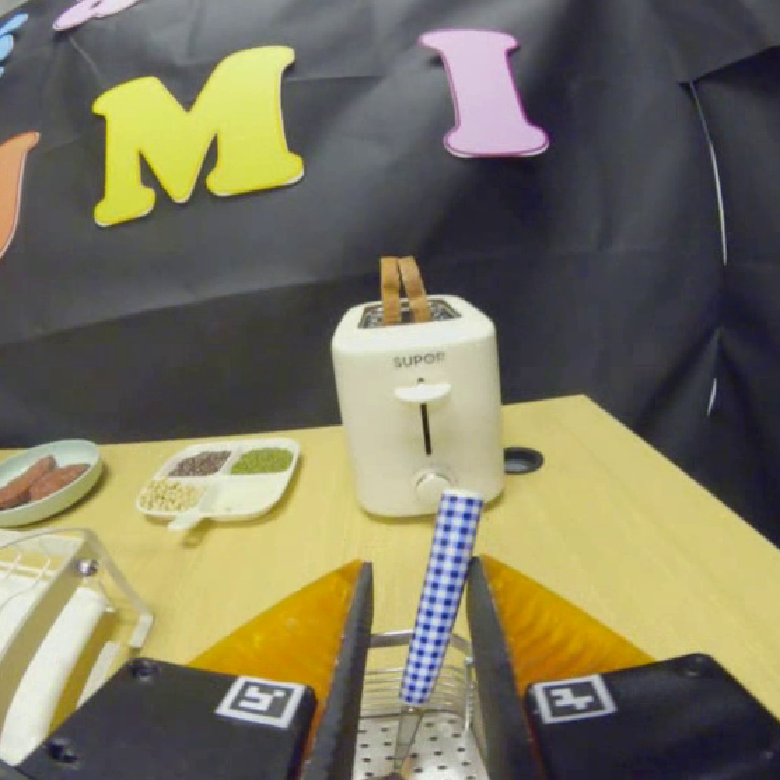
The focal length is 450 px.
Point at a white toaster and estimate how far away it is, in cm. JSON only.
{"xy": [418, 380], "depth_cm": 30.4}
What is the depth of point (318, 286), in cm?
60.7
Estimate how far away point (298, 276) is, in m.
0.599
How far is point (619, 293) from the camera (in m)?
0.658
